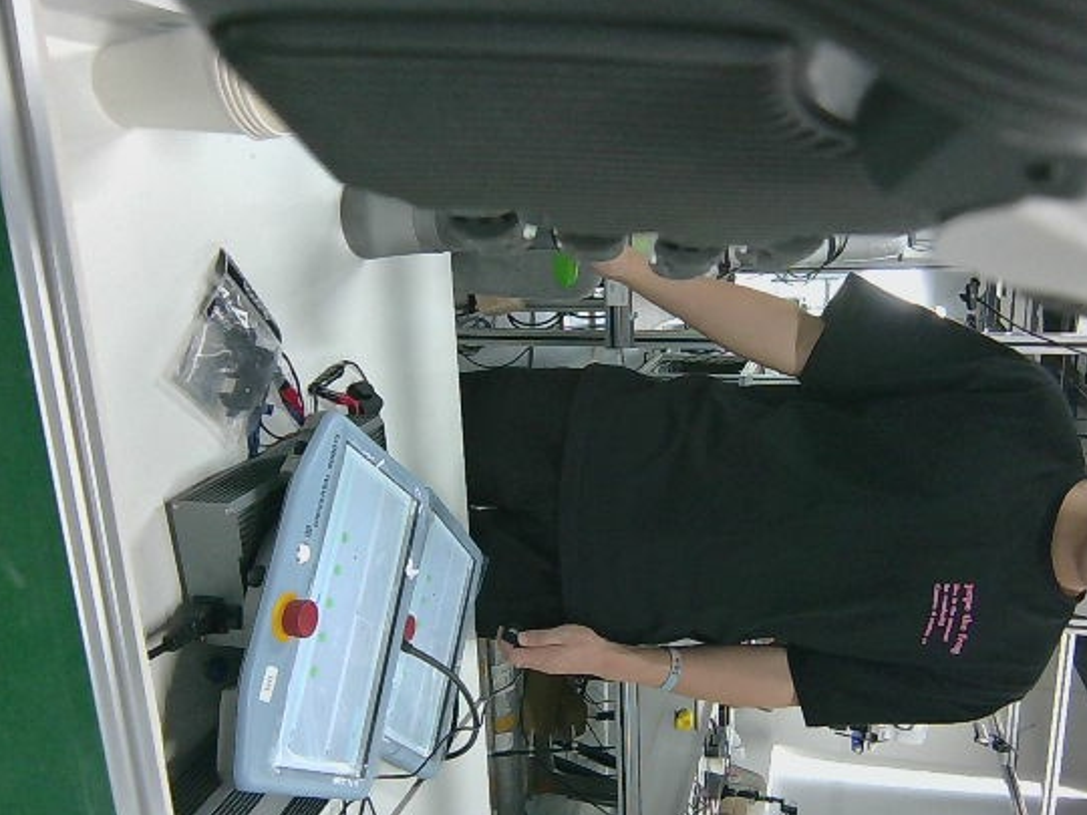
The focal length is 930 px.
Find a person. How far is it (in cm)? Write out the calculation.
Pixel: (814, 524)
Edges: (822, 724), (875, 287)
Span in pixels = √((875 − 822)² + (724 − 287)²) = 440 px
Physical span ≈ 54.1 cm
Distance = focal length × physical span / span in pixels = 930 × 54.1 / 440 = 114.3 cm
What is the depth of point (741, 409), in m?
1.134
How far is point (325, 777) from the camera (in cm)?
75.9
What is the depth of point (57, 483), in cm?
25.5
